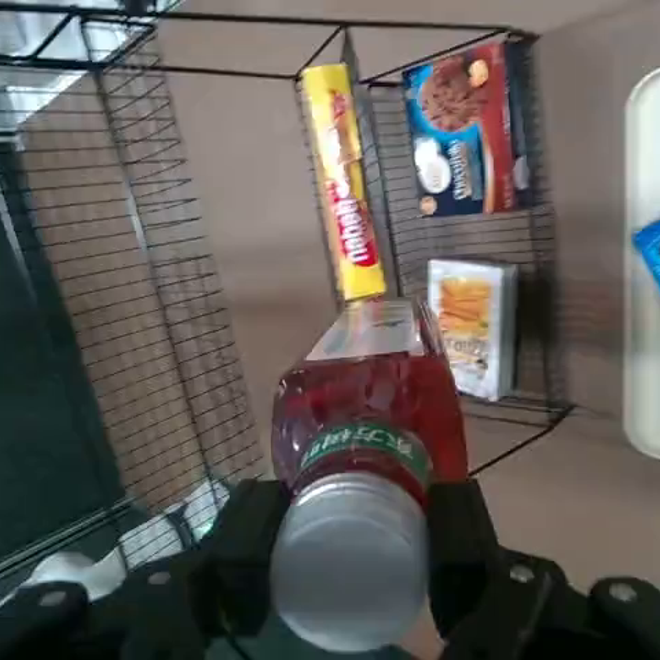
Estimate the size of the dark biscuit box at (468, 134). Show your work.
Real size ≈ 15.5 cm
Endpoints: (460, 52), (476, 212)
Size in the image = √((476 − 460)² + (212 − 52)²) = 161 px
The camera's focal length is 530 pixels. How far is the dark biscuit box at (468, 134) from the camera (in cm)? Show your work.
Distance = focal length × real size ÷ size in the image = 530 × 15.5 ÷ 161 = 51.0 cm
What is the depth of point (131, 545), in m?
1.147
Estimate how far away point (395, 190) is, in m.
0.685
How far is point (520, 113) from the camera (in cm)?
51.7
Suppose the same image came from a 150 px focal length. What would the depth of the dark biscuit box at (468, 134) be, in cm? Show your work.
Distance = focal length × real size ÷ size in the image = 150 × 15.5 ÷ 161 = 14.4 cm
